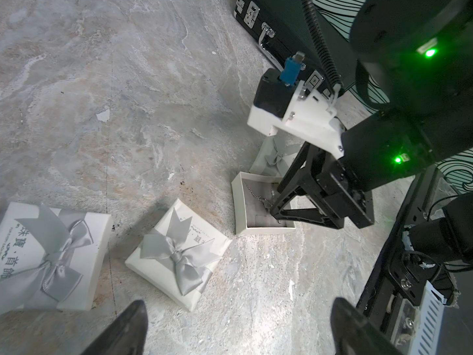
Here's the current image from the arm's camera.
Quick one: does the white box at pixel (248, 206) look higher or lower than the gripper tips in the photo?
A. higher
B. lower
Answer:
A
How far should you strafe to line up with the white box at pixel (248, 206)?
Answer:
right: 13 millimetres
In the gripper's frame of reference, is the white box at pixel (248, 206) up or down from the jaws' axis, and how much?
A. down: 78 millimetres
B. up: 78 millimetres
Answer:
A
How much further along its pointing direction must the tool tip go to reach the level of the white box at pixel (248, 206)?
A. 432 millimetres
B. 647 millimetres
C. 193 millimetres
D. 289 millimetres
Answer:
C
